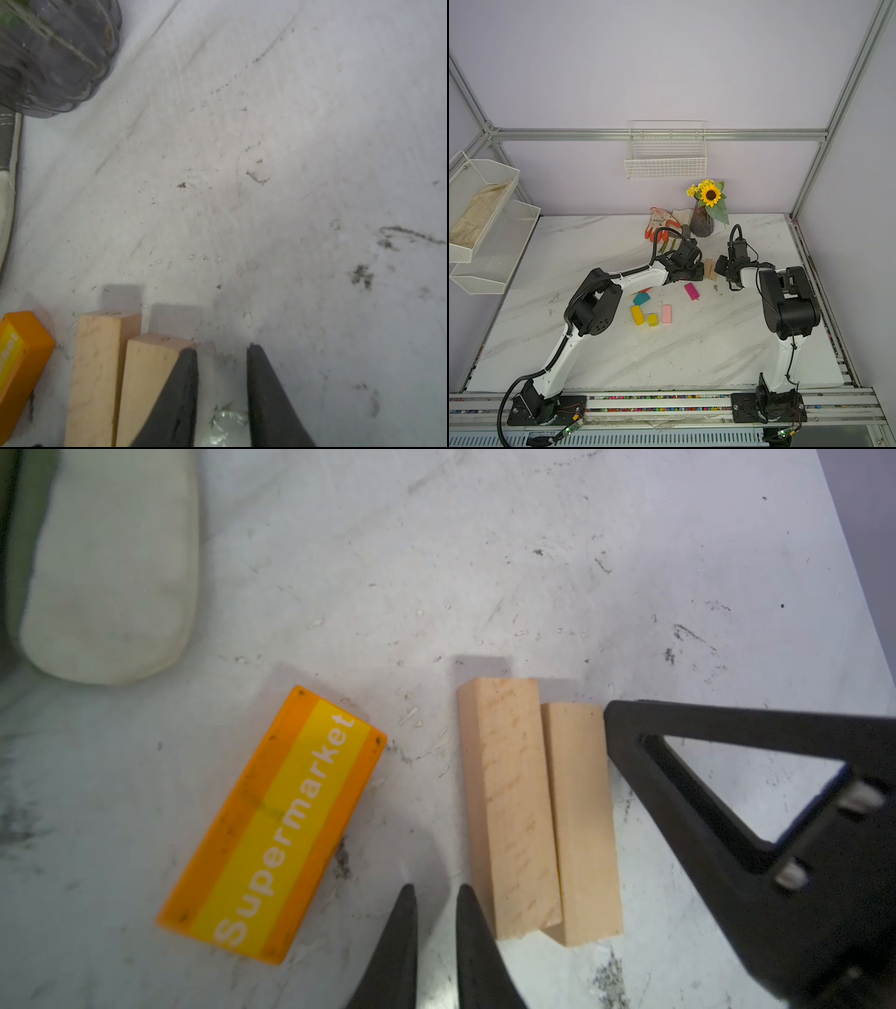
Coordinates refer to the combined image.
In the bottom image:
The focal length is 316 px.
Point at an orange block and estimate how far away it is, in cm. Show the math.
Pixel: (271, 828)
Opposite edges: (225, 803), (329, 860)
Size in the image = √((329 - 225)² + (860 - 803)²) = 119 px
True size ≈ 2.8 cm
Distance from the camera = focal length × true size / size in the image = 316 × 2.8 / 119 = 7.4 cm
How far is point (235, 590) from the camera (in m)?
0.093
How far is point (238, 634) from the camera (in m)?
0.092
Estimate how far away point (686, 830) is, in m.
0.093
